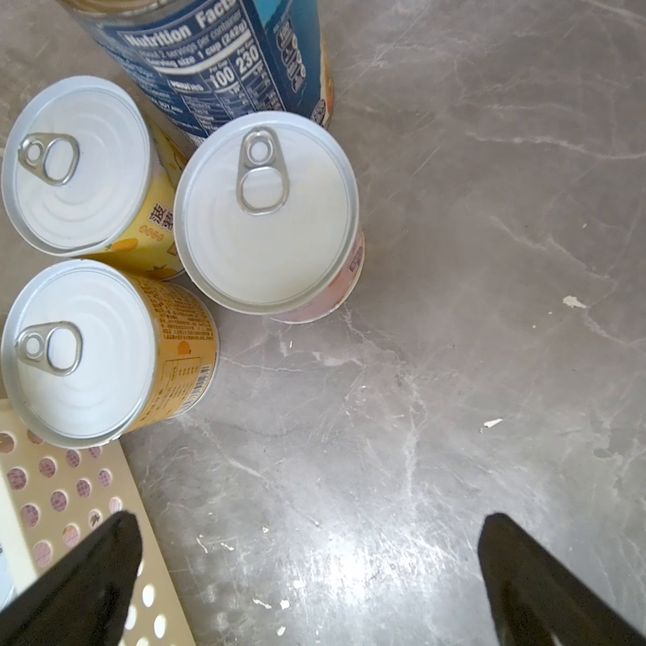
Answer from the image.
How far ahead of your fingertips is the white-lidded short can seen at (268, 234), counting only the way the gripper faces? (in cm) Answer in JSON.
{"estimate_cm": 8.4}
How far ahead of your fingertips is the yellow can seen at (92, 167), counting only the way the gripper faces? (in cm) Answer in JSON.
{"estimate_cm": 11.0}
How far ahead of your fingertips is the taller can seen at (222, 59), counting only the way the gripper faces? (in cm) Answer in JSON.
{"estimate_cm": 8.2}
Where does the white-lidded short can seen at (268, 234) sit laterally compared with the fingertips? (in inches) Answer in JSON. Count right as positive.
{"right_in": -0.6}
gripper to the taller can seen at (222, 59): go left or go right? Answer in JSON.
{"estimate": "left"}
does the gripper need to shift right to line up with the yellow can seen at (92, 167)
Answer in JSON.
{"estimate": false}
